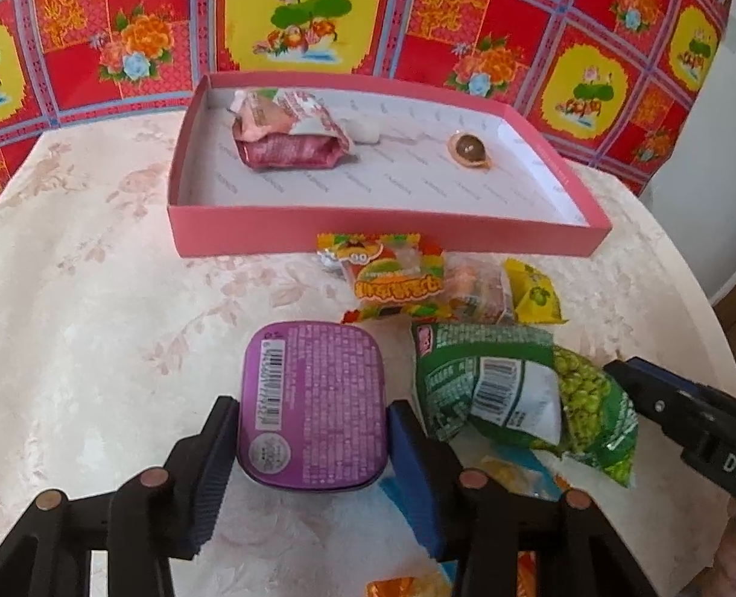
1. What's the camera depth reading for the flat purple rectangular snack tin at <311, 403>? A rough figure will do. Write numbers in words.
Eleven centimetres.
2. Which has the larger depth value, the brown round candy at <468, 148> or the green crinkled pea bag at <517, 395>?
The brown round candy.
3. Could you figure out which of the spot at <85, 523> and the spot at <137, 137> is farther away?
The spot at <137, 137>.
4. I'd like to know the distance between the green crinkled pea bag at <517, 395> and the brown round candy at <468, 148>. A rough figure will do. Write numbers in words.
Twenty-one centimetres.
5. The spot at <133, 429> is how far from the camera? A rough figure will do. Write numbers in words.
Eleven centimetres.
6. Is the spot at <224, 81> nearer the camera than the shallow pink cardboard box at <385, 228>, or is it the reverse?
The shallow pink cardboard box at <385, 228>.
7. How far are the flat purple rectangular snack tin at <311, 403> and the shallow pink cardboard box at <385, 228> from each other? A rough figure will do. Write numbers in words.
Ten centimetres.
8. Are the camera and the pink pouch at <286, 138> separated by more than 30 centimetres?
No.
